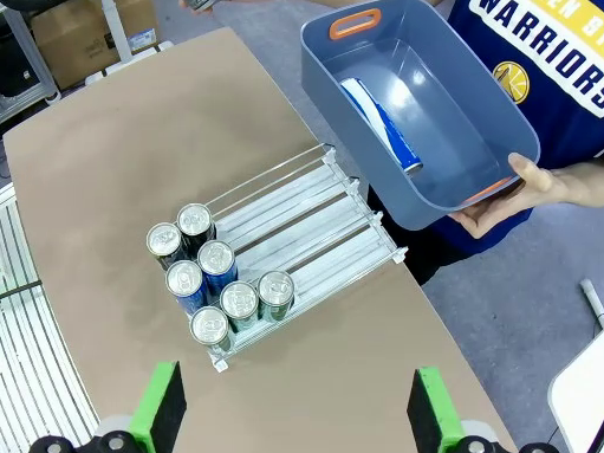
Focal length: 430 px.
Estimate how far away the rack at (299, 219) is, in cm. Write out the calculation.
Real size ≈ 26.0 cm
Edges: (236, 187), (310, 308)
Apparent size = √((310 − 236)² + (308 − 187)²) = 142 px
Depth = focal length × real size ÷ apparent size = 430 × 26.0 ÷ 142 = 78.7 cm
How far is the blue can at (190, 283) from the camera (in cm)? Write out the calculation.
Real size ≈ 4.6 cm
Edges: (174, 295), (201, 276)
Apparent size = √((201 − 174)² + (295 − 276)²) = 33 px
Depth = focal length × real size ÷ apparent size = 430 × 4.6 ÷ 33 = 59.9 cm
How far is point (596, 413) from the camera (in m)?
0.685
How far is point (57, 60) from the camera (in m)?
1.662
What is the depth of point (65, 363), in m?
0.780
